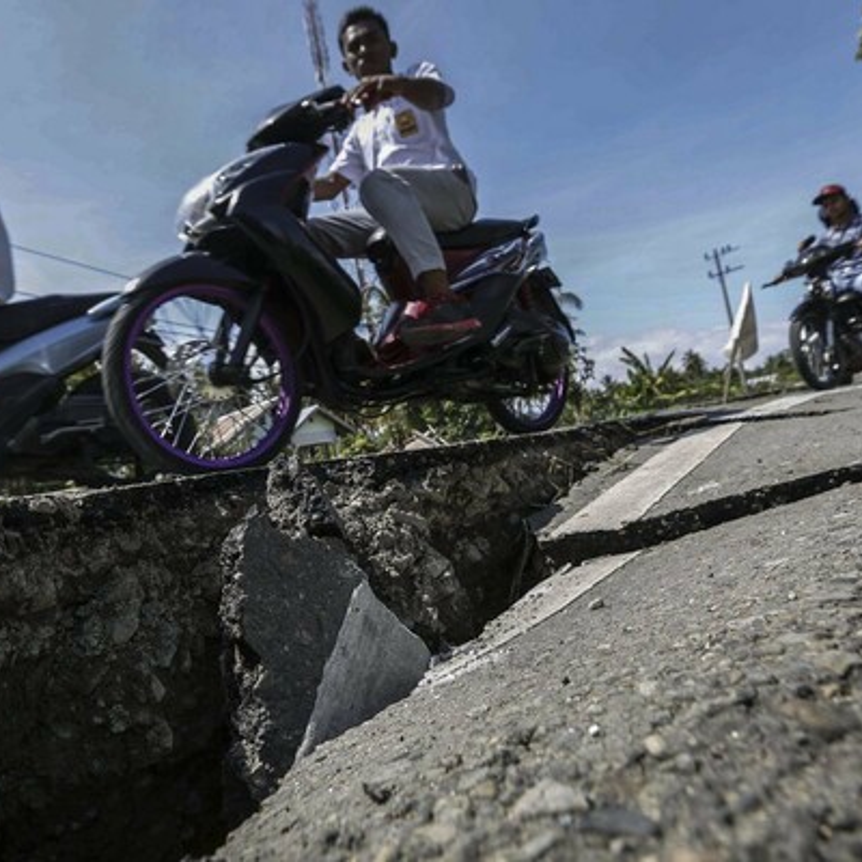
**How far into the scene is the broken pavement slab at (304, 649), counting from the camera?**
approx. 1.37 m

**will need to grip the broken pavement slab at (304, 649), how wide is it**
approx. 0.31 m

